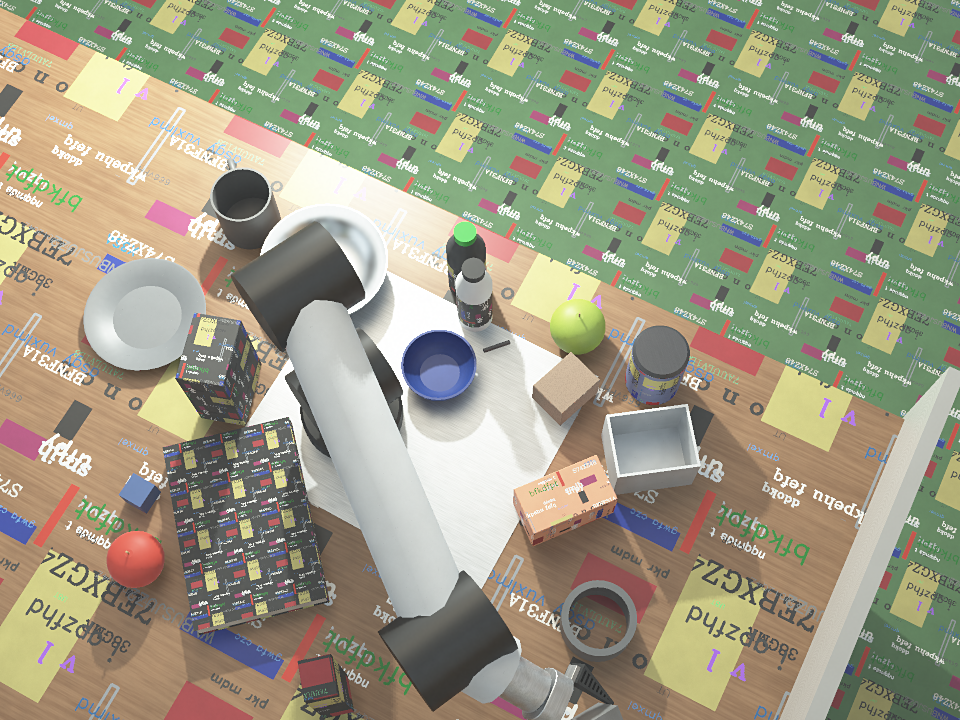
Of the box at (219, 369) and the mug at (244, 202), the more distant from the viewpoint is the mug.
From the lens, the spot at pixel (218, 460) is about 1.67 m away.
Seen from the camera, the can at (657, 364) lies at a depth of 1.63 m.
Looking through the camera, the bottle at (474, 296) is about 1.67 m away.
The camera is separated from the spot at pixel (21, 245) by 1.83 m.
The camera's distance to the spot at pixel (356, 499) comes out to 1.37 m.
Of the two, the spot at pixel (298, 509) and the spot at pixel (330, 361), the farther is the spot at pixel (298, 509).
